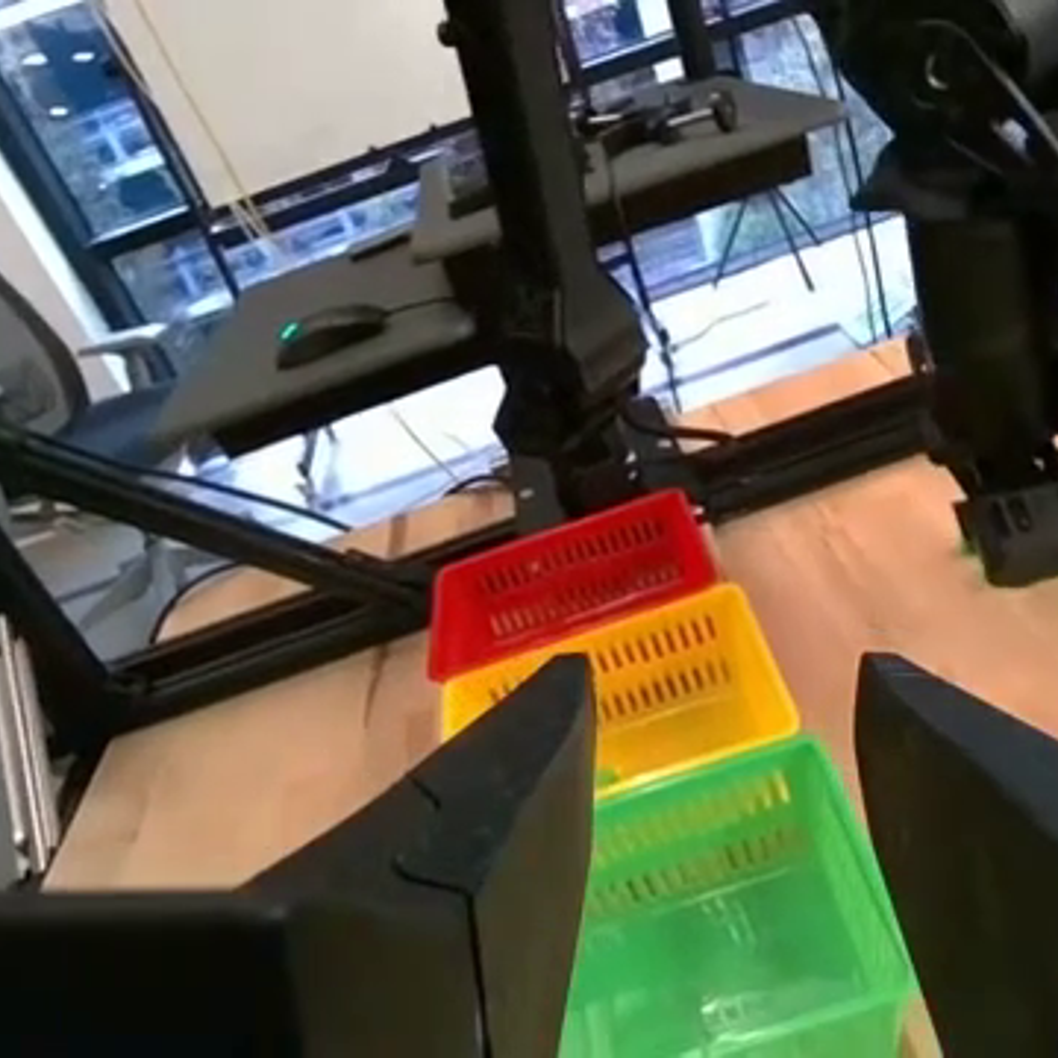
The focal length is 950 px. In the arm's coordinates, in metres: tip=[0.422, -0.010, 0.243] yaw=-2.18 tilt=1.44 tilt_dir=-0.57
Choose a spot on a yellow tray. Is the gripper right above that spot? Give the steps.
Yellow tray: pixel (695, 700)
Where the gripper would land: below the image
Gap right in the image ≈ -0.058 m
Gap up in the image ≈ 0.295 m
Image right, in the arm's axes = (cos(yaw), sin(yaw)) = (cos(-2.18), sin(-2.18)) = (-0.572, -0.820)
Image up, in the arm's axes = (-sin(yaw), cos(yaw)) = (0.820, -0.572)
Move = gap right * image right + gap up * image up = -0.058 * (-0.572, -0.820) + 0.295 * (0.820, -0.572) = (0.275, -0.121) m
Goal = tip + move = (0.422, -0.010) + (0.275, -0.121) = (0.697, -0.131) m
Length of the move = sqrt(0.275^2 + (-0.121)^2) = 0.300 m
Lined up (within 0.02 m)? 0.300 >= 0.02, so no
